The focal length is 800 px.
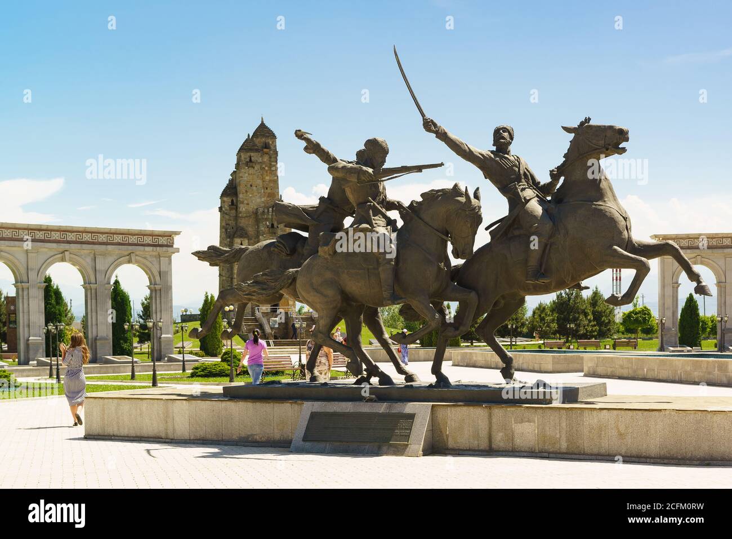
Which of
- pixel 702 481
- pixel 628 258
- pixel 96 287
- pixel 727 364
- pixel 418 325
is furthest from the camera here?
pixel 418 325

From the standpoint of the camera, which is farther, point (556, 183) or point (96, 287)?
point (96, 287)

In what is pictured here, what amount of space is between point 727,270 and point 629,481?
4416 cm

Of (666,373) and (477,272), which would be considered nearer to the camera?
(477,272)

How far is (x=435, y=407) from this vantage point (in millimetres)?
11023

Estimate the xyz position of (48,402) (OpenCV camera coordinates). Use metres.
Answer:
(-8.79, 3.67, 22.16)

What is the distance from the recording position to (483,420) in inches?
421

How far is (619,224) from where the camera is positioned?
424 inches

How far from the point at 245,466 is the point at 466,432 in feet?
9.78

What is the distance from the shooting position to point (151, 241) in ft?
146

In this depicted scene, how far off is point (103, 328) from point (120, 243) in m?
4.68

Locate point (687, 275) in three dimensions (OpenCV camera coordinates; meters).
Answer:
(4.49, 0.08, 11.19)

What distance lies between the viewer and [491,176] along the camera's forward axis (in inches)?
465

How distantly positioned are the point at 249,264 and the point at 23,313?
31.7 m

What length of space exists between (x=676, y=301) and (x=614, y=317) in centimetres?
833

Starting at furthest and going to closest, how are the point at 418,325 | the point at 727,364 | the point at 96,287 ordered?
1. the point at 418,325
2. the point at 96,287
3. the point at 727,364

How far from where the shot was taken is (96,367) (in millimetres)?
36906

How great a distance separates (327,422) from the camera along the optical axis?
1139cm

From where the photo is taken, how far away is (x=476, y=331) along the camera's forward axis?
40.3 feet

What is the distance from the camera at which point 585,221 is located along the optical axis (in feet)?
35.7

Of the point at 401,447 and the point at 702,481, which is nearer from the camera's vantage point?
the point at 702,481

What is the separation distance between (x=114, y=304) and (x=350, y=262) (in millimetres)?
44425

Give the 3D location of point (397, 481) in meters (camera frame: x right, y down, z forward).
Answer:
(0.34, 2.30, 8.70)
